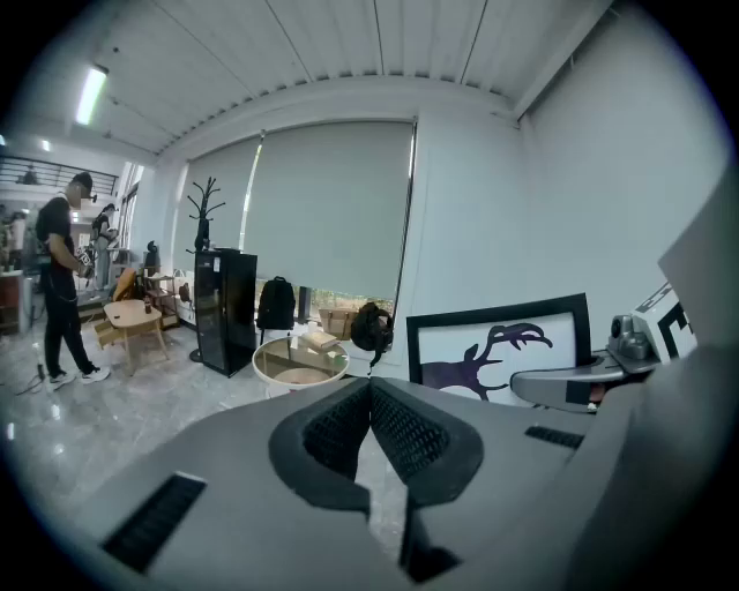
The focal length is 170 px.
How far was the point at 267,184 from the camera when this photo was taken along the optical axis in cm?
167.3

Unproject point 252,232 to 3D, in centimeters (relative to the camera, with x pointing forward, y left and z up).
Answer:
(174.6, 135.0, 67.9)

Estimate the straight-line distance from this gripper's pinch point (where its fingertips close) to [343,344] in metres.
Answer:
1.477

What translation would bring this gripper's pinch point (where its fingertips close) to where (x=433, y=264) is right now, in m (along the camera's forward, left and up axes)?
(1.222, -0.499, 0.263)

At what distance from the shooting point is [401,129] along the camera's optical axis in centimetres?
143.5

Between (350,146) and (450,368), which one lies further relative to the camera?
(350,146)

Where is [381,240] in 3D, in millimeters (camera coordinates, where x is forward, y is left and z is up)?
(1574, -111, 468)

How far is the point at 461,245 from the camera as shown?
50.77 inches

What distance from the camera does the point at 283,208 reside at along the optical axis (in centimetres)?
167.1

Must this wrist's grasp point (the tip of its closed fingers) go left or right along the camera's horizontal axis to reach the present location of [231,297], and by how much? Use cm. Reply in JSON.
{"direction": "left", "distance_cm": 115.5}

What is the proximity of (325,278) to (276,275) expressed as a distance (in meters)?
0.568

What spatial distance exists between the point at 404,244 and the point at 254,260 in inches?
55.69

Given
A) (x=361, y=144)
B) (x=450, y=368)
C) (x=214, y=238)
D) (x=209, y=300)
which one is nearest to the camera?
(x=450, y=368)

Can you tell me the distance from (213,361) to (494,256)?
104.40 inches

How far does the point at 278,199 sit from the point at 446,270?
6.066 feet

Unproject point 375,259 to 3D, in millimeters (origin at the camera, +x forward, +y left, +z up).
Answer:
(1596, -58, 298)

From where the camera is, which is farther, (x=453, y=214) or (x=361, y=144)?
(x=361, y=144)

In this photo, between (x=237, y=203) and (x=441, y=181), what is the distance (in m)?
2.307

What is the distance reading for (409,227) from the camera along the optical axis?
136.1 cm

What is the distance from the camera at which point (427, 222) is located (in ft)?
4.299

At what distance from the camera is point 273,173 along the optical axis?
165.4 centimetres

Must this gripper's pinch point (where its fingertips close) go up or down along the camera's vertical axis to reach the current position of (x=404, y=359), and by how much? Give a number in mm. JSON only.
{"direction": "down", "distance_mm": 529}

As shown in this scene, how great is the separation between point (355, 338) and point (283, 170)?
197.5 cm

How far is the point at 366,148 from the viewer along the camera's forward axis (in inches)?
59.14

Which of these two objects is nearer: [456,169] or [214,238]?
[456,169]

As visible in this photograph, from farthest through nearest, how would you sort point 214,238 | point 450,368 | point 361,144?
point 214,238 → point 361,144 → point 450,368

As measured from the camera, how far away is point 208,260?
1.126m
